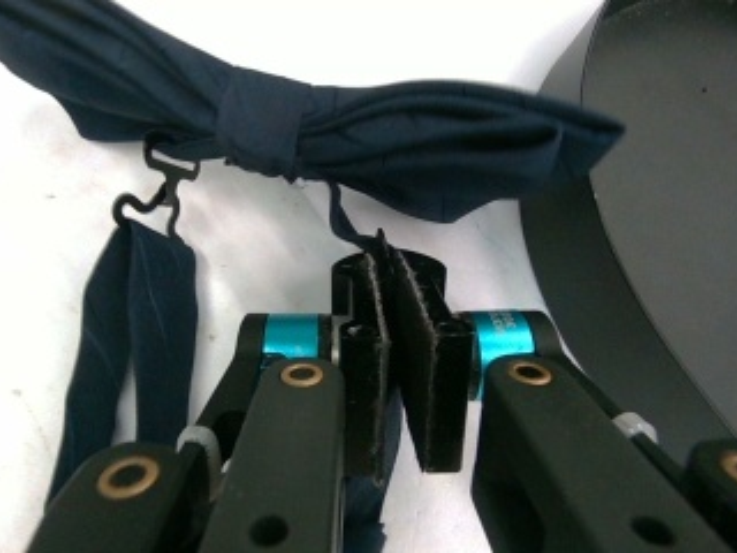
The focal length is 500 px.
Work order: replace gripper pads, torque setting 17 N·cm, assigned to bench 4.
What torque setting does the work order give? The work order gives a torque setting of 17 N·cm.
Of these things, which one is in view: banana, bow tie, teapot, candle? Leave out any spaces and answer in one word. Bowtie
Which lies at the greater depth: the spot at pixel 206,123 or the spot at pixel 599,81? spot at pixel 599,81
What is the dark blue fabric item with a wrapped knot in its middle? It is a bow tie.
Find the distance between the black tray at 717,220 and the camera. (in cm) Digits only. 14.1
Tell me which of the spot at pixel 602,107 and the small black hook at 169,183 is more distant from the lens. spot at pixel 602,107
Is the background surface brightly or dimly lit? The background surface is brightly lit and looks nearly white.
